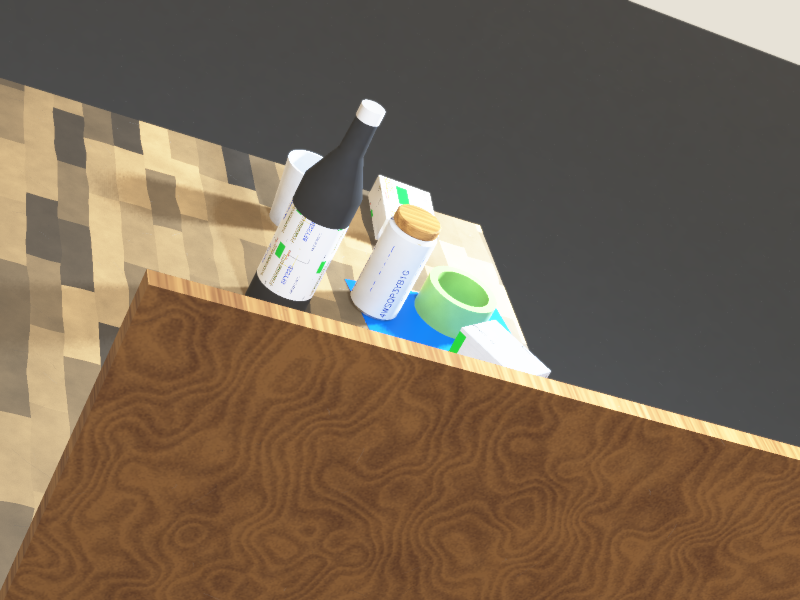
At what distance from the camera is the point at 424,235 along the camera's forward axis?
2.192 m

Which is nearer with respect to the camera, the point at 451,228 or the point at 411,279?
the point at 411,279

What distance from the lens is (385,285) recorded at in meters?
2.227

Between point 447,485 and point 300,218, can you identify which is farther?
point 300,218

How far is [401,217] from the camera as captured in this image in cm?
219.4

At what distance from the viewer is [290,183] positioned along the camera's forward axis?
2308 millimetres

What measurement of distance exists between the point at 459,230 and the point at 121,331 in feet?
4.295

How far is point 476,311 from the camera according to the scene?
2293 mm

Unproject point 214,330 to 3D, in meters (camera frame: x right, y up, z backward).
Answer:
(-0.139, -0.023, -1.308)

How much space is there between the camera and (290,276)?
2109mm

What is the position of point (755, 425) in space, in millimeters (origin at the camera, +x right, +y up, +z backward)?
(938, -331, -4611)

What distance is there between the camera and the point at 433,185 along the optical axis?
492.3 centimetres

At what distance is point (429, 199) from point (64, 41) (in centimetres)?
236.6

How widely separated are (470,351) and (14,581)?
0.688 metres

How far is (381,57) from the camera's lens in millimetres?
5509

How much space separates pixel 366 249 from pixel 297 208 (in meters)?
0.336

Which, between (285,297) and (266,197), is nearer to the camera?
(285,297)
